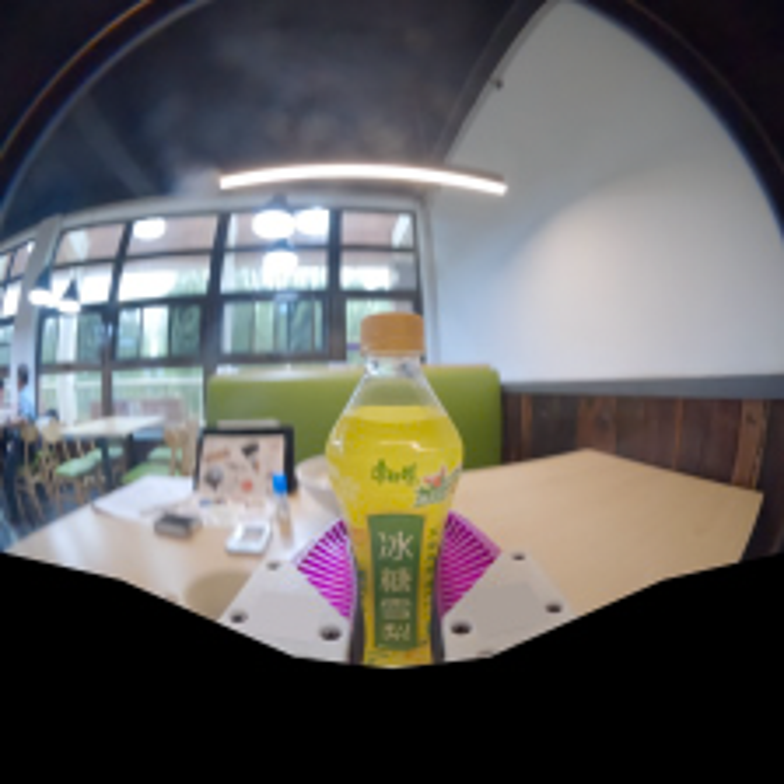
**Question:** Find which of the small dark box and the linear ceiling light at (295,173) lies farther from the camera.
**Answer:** The linear ceiling light.

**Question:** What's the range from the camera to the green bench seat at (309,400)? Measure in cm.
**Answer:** Around 124cm.

